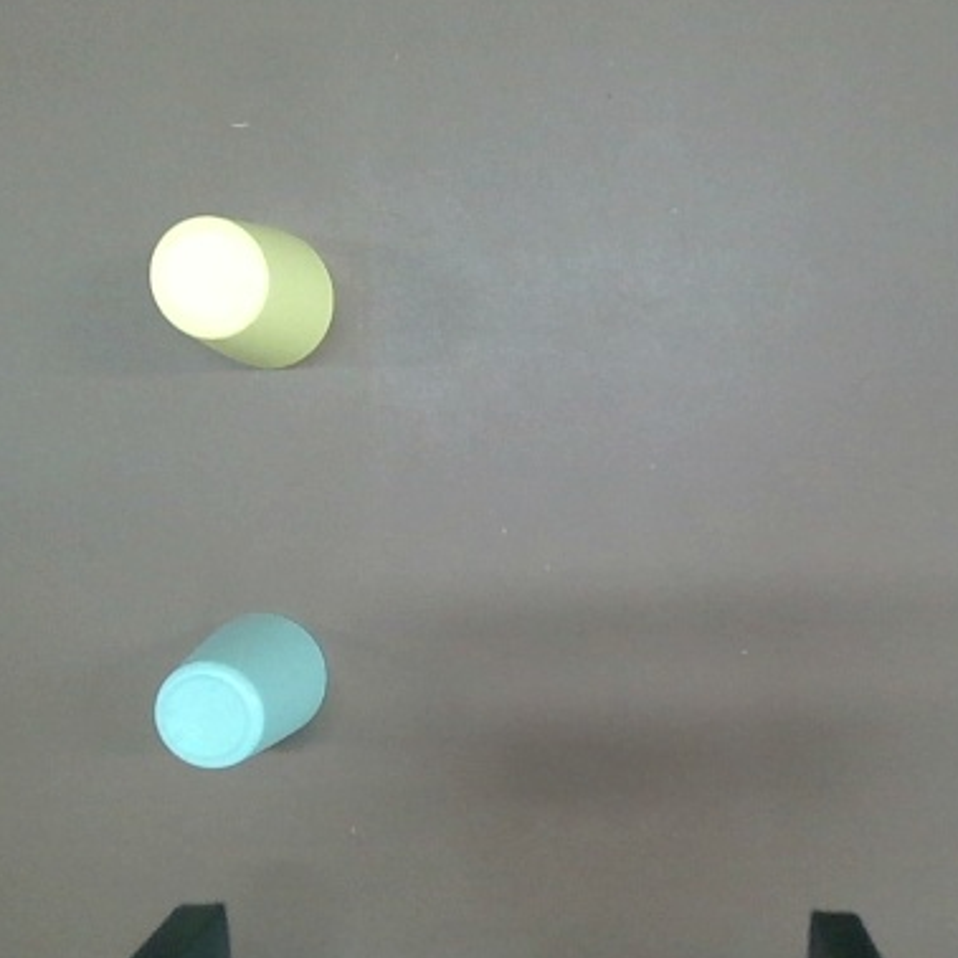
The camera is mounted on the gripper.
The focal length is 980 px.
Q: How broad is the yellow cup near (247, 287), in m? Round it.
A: 0.07 m
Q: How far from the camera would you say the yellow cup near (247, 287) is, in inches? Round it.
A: 18 in
